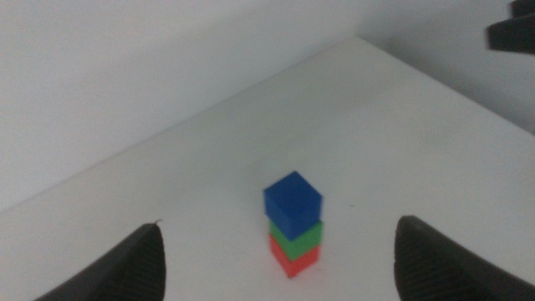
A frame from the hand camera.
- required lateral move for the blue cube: right
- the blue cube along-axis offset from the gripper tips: 27.8 centimeters
